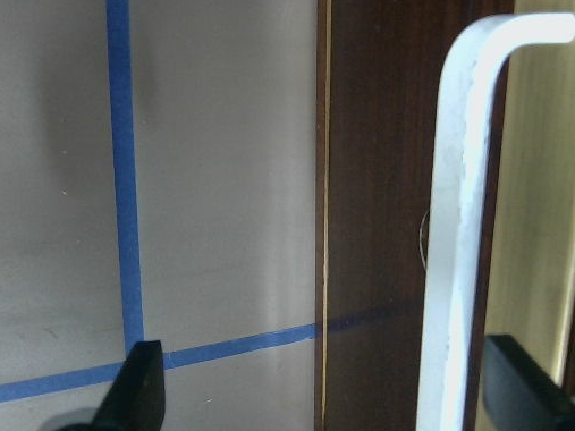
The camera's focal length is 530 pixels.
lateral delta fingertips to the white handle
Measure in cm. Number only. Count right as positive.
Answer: 3.6
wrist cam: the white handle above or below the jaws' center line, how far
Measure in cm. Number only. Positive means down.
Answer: -8.7
